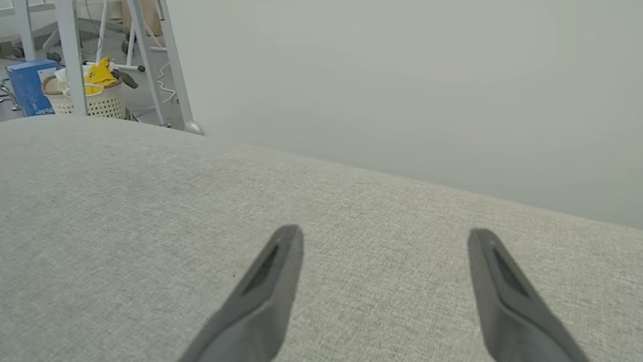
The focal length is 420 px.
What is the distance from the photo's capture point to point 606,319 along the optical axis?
183 millimetres

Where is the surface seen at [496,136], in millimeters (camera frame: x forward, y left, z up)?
(492, -214, 55)

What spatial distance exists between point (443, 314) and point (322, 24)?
0.47 meters

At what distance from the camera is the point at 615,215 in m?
0.45

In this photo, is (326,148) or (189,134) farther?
(326,148)

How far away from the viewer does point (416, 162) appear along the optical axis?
0.57 metres

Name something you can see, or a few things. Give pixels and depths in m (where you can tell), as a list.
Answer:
- blue bin (26, 84): 1.627 m
- white basket (98, 103)

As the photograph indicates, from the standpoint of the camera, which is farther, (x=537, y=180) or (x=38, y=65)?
(x=38, y=65)

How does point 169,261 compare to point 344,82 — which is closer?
point 169,261

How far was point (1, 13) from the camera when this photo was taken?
2.71m

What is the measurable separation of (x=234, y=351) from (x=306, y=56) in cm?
57.0

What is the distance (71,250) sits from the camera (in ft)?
0.84

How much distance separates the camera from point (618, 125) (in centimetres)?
41.0

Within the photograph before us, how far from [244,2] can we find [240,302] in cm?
62.0

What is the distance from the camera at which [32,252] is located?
0.26 m

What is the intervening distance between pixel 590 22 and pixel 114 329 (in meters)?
0.47

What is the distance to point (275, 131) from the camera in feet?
2.32

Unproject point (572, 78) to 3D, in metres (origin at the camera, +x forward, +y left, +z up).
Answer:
(0.418, -0.266, 0.109)
